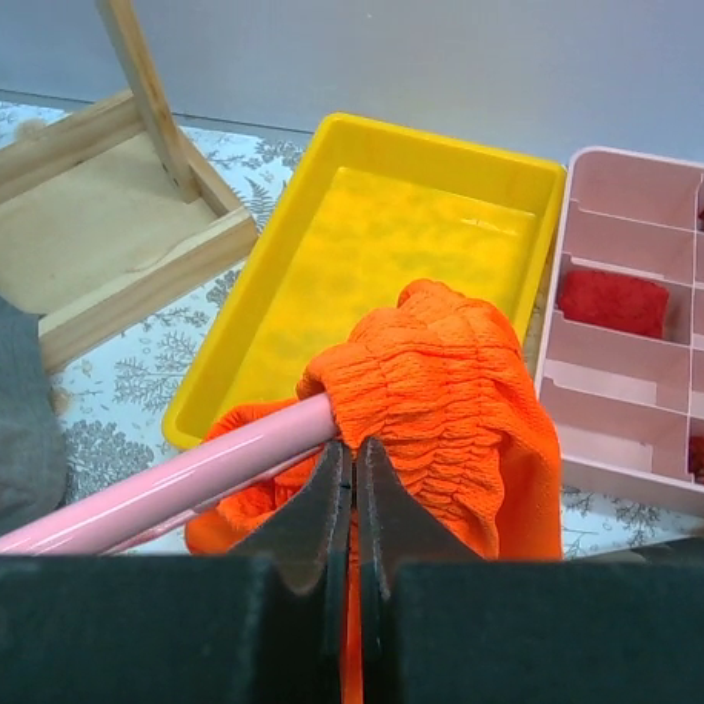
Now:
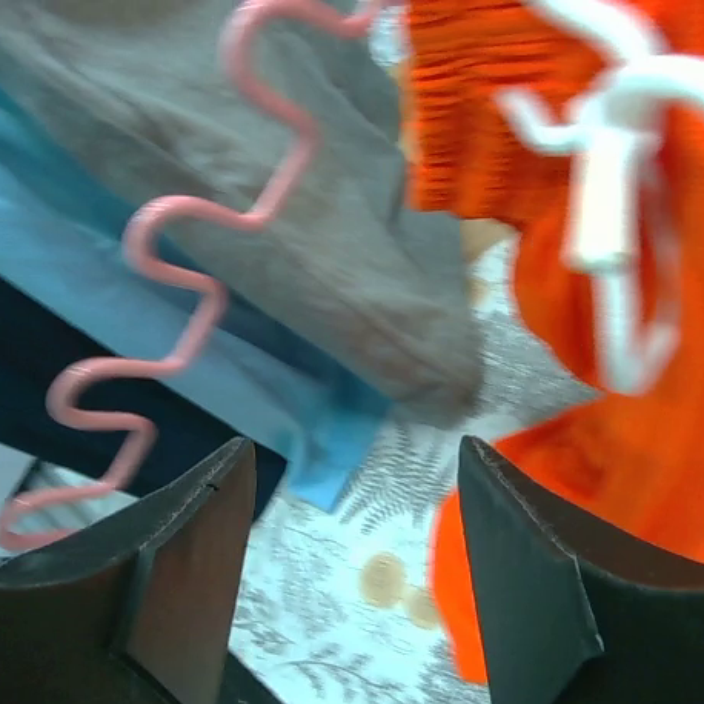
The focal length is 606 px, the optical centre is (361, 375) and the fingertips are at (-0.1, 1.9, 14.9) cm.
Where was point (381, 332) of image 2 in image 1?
out of view
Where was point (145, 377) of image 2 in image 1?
out of view
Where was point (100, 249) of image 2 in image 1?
out of view
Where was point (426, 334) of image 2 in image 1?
[10, 457]
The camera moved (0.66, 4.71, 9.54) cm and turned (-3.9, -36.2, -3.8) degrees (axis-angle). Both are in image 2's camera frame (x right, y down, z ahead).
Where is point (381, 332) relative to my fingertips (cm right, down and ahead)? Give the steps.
Same point in image 1: out of view, so can't triangulate
Depth: about 38.0 cm
Right of the camera = (x - centre x) * depth / focal length = (381 - 361) * 38.0 / 606 = 1.3 cm
Down from the camera = (y - centre y) * depth / focal length = (332 - 375) * 38.0 / 606 = -2.7 cm
Offset = (right, down, depth) - fingertips = (1.3, -2.7, 38.0) - (-0.1, 1.9, 14.9) = (1.4, -4.6, 23.1) cm
Between the fingers? no
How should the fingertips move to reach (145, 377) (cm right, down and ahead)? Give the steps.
Same point in image 1: out of view, so can't triangulate
Depth: about 38.2 cm
Right of the camera = (x - centre x) * depth / focal length = (145 - 361) * 38.2 / 606 = -13.6 cm
Down from the camera = (y - centre y) * depth / focal length = (377 - 375) * 38.2 / 606 = 0.1 cm
Offset = (right, down, depth) - fingertips = (-13.6, 0.1, 38.2) - (-0.1, 1.9, 14.9) = (-13.5, -1.8, 23.3) cm
Between the fingers? no
